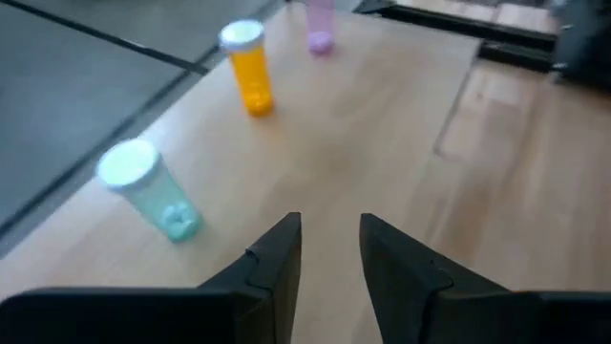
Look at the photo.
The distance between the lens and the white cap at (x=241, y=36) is 18.7 centimeters.
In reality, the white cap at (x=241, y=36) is 2.7 centimeters wide.
